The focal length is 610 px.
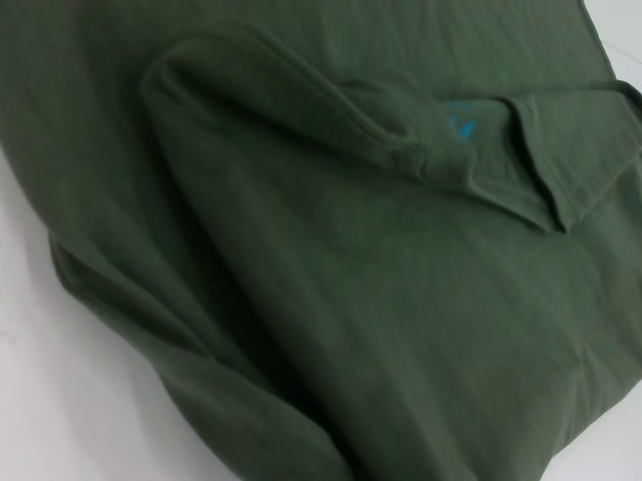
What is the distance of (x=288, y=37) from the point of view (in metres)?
0.27

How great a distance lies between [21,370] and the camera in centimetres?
17.0

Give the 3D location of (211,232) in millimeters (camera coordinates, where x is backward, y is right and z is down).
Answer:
(-212, -36, -4)

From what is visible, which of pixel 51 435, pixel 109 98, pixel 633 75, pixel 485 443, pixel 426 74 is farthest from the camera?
pixel 633 75

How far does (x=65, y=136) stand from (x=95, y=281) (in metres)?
0.05

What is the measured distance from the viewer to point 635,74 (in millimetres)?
571

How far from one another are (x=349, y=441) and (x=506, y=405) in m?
0.09

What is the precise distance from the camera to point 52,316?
0.589 feet

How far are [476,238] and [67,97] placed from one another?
0.650 ft

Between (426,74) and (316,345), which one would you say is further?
(426,74)

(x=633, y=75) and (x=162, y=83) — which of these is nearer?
(x=162, y=83)

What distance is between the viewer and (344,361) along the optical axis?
226 mm

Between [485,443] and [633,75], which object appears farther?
[633,75]

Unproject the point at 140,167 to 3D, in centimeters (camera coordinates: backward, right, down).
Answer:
(-20.4, -5.8, -2.5)

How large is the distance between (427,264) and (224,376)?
11.8 centimetres

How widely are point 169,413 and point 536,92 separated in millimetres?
334

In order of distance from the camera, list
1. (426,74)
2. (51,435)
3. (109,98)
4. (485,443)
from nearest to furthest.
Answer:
(51,435) → (109,98) → (485,443) → (426,74)

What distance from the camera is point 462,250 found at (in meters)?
0.29

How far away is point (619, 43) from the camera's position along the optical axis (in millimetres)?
569

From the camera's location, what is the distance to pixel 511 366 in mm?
284

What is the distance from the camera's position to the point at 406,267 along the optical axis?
268 millimetres

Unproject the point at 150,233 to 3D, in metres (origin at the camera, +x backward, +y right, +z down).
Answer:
(-0.198, -0.053, -0.003)

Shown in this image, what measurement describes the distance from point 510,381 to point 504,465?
3.7 cm
